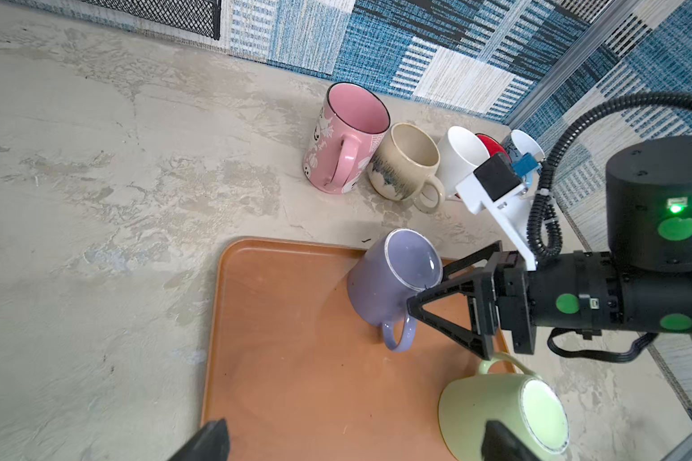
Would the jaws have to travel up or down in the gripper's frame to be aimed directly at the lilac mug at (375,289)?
Down

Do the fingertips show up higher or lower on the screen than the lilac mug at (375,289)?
Lower

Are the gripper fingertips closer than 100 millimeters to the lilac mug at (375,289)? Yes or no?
No

